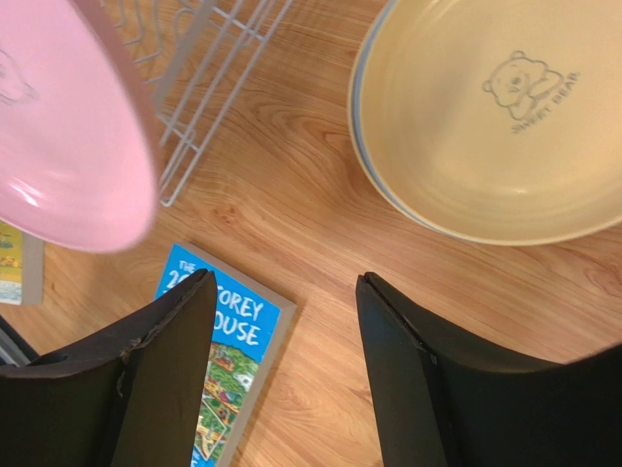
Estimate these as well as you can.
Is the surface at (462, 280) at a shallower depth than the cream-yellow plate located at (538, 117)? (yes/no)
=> no
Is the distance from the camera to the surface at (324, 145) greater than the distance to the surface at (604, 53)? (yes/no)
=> yes
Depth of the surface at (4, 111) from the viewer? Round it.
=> Roughly 8 inches from the viewpoint.
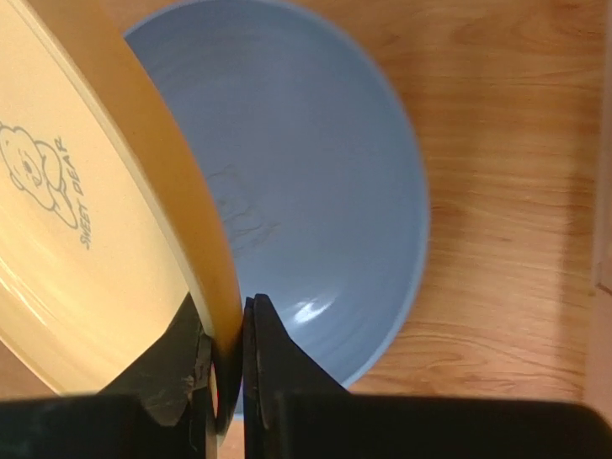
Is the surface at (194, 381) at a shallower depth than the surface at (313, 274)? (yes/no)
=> yes
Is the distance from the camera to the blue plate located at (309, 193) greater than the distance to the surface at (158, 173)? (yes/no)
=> yes
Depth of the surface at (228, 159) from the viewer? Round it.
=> Roughly 11 inches from the viewpoint.
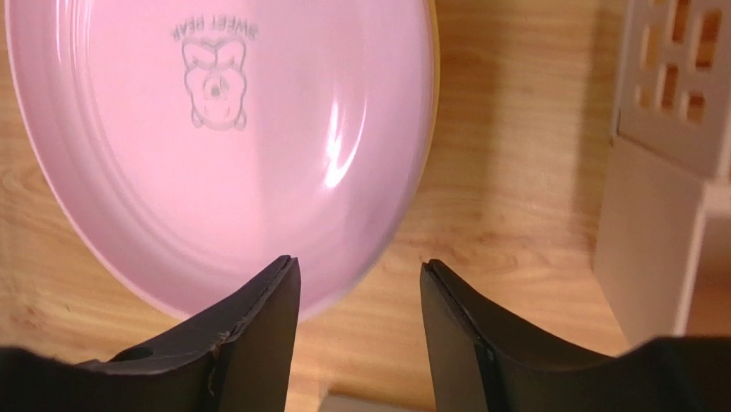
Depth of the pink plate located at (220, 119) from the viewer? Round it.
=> Roughly 8 inches from the viewpoint.
